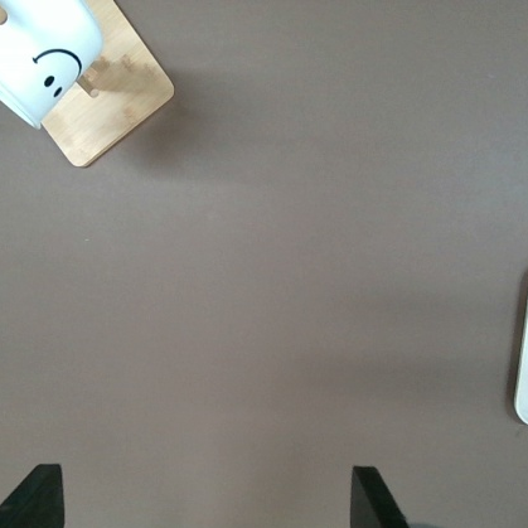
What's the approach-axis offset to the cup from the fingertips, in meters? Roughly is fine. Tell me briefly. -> Something like 0.19 meters.
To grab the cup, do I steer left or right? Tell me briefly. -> Left, judging by the image.
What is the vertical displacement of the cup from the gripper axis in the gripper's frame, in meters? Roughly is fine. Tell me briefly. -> Approximately 0.22 meters up.
